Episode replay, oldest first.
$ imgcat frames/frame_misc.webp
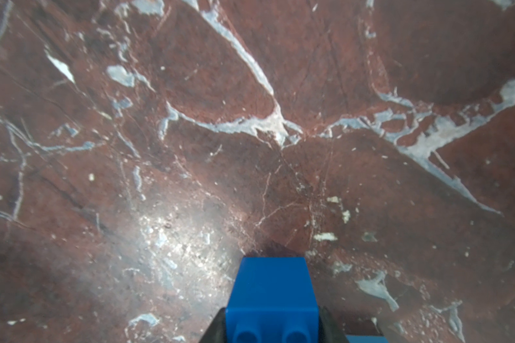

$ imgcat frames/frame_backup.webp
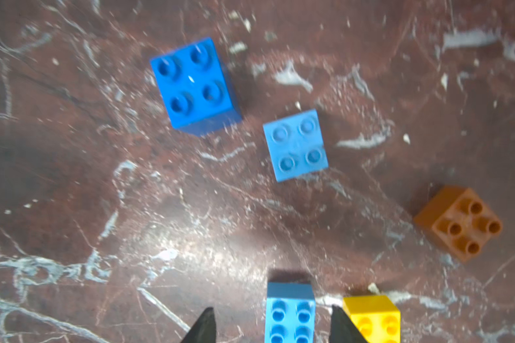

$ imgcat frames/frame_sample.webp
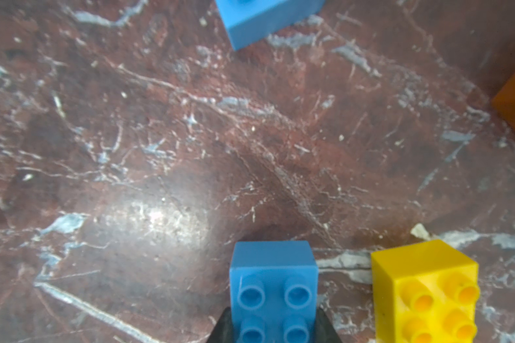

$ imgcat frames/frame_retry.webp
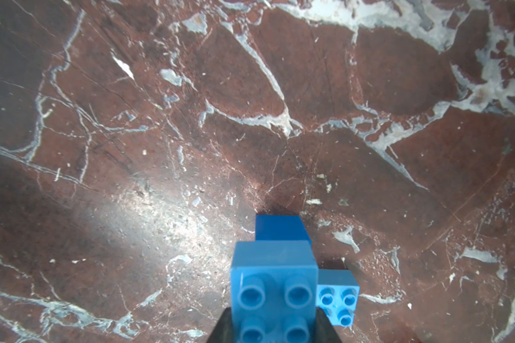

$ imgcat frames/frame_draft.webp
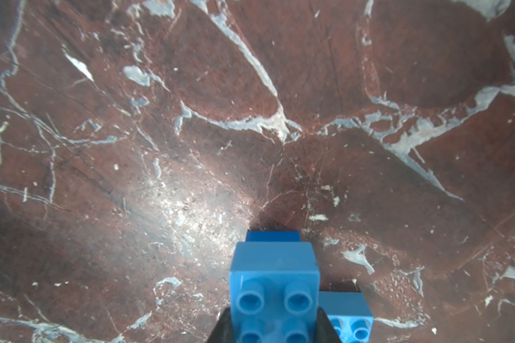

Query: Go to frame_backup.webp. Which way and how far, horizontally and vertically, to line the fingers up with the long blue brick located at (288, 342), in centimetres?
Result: right: 1.0 and down: 6.0
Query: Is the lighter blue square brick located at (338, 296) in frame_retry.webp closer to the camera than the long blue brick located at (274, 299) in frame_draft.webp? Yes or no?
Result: no
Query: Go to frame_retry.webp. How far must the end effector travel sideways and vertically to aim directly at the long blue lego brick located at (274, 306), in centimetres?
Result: right: 0.0 and up: 1.8
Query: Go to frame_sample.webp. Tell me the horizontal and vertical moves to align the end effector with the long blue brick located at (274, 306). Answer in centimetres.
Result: right: 0.0 and up: 1.7
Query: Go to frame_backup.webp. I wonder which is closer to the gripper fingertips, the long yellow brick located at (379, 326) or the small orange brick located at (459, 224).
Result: long yellow brick
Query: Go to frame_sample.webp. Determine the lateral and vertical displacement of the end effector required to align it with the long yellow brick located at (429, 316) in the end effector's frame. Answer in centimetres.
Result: right: 6.0 and up: 1.0
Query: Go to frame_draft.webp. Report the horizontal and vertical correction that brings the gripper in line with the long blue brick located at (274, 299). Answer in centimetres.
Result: right: 0.0 and up: 2.1
